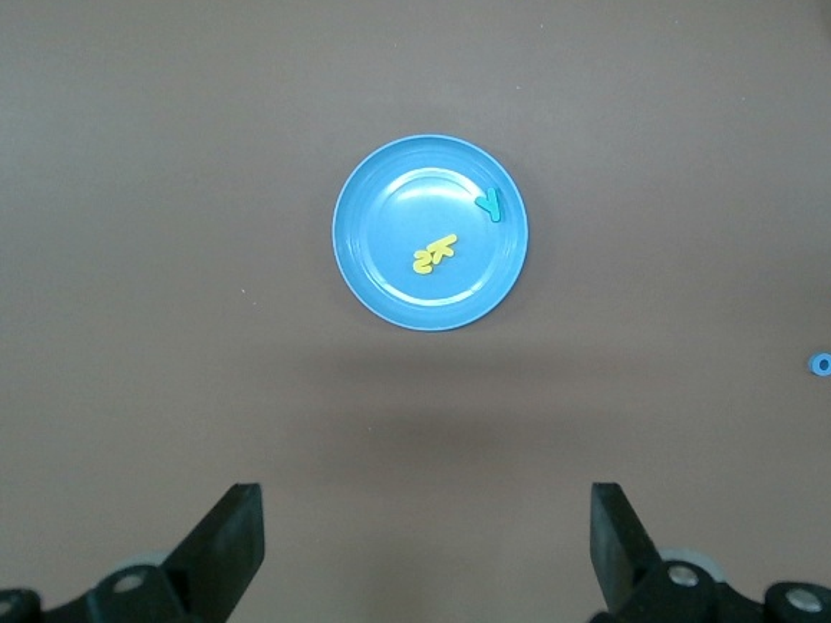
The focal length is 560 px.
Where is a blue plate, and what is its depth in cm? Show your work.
Location: (428, 224)
Endpoints: (430, 135), (430, 330)
Size in the image = 330 − 135 = 195 px
Physical size ≈ 19.9 cm
Depth = focal length × physical size ÷ size in the image = 560 × 19.9 ÷ 195 = 57.1 cm
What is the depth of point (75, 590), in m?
0.638
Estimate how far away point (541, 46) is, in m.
0.564
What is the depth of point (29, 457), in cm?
62.2
